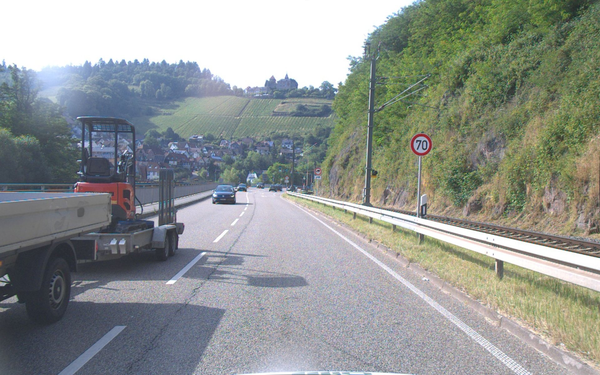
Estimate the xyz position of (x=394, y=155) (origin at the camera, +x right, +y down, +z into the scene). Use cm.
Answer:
(882, -274, 4986)

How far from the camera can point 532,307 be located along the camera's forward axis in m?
5.41

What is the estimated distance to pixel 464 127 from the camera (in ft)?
114

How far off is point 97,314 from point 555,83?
27623 millimetres

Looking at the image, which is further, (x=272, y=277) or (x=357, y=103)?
(x=357, y=103)

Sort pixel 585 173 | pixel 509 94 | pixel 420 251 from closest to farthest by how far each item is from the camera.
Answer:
pixel 420 251 → pixel 585 173 → pixel 509 94

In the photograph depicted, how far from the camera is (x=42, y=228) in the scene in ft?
16.5

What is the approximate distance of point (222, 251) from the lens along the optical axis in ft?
38.4

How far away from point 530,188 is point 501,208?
10.3 feet

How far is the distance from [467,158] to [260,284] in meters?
28.0

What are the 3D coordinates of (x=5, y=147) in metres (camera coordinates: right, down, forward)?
(-2.70, -0.32, 4.55)

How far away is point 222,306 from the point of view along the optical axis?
641cm

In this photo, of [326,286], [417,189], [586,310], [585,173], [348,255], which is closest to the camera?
[586,310]

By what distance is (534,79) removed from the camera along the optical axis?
1127 inches

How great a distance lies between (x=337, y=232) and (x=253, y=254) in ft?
20.1

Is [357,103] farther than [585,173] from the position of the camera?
Yes

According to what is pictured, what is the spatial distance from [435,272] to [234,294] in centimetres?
335

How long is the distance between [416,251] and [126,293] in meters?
5.62

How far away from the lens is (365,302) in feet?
21.8

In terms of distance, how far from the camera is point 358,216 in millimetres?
21704

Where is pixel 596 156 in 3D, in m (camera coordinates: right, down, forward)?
(11.06, -1.03, 19.17)

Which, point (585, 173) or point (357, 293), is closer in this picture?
point (357, 293)

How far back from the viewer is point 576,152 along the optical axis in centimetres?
2058
